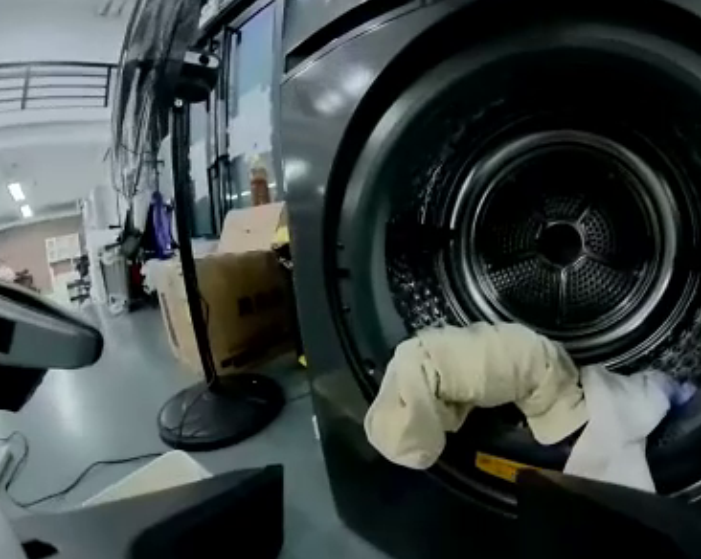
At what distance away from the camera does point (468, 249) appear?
26.10 inches

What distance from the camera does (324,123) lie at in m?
0.295

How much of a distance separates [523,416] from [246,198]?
2.433 meters

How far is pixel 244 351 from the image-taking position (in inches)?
45.95

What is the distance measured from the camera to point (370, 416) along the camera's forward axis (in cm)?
24.9

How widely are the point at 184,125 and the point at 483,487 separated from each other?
3.452 ft

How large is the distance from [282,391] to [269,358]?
320 millimetres

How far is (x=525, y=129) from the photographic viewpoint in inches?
20.36

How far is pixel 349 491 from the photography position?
15.28 inches

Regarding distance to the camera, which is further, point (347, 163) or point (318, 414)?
point (318, 414)

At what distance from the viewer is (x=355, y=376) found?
0.333 m

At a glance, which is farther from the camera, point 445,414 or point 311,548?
point 311,548

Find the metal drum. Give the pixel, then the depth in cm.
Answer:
(562, 238), 53.4 cm

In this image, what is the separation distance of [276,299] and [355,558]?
1061 millimetres

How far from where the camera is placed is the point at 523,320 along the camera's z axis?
0.603 m

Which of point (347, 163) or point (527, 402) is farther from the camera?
point (347, 163)

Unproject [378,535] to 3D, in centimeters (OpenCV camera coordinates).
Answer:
(3.2, 42.1, 36.6)

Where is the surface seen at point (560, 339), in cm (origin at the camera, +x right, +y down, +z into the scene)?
(47.4, 12.3, 54.2)
